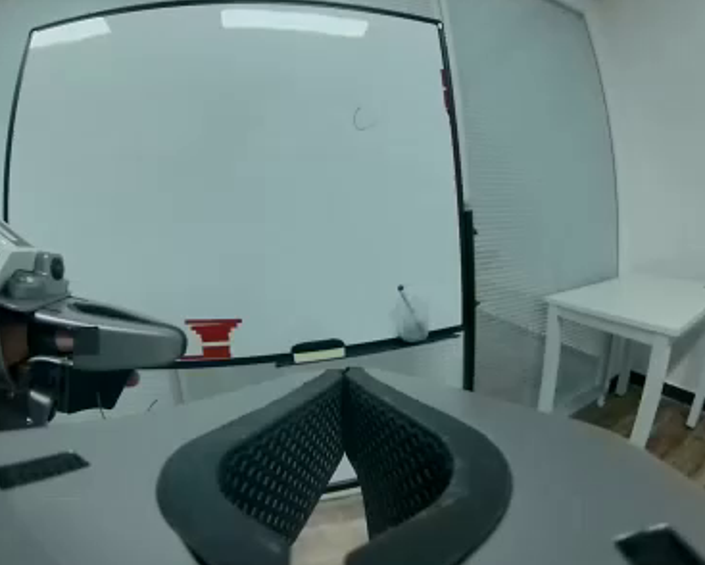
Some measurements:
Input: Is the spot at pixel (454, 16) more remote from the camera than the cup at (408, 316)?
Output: yep
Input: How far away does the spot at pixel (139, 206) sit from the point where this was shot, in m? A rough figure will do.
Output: 0.54 meters
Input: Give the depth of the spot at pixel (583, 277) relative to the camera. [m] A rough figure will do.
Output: 1.33 meters
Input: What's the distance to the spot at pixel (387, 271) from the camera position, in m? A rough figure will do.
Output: 0.72 meters
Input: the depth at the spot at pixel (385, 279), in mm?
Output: 724 millimeters
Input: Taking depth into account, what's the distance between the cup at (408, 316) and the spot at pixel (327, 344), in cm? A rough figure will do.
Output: 21 centimeters
